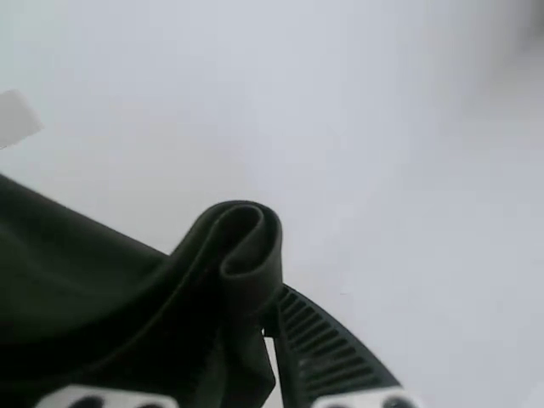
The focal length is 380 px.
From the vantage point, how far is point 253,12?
49.3 centimetres

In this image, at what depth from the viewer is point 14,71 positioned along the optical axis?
1.453 feet

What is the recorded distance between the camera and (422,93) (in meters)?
0.596

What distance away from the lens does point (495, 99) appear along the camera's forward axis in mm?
622

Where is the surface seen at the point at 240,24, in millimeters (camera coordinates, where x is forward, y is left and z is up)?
(492, 50, 231)

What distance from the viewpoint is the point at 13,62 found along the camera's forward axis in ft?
1.441

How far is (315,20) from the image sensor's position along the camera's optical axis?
20.36 inches

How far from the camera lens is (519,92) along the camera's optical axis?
2.056ft

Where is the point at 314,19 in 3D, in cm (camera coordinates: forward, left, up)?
(51.6, -4.5, 24.7)

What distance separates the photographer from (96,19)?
1.487ft

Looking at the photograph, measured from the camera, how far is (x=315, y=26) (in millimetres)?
520
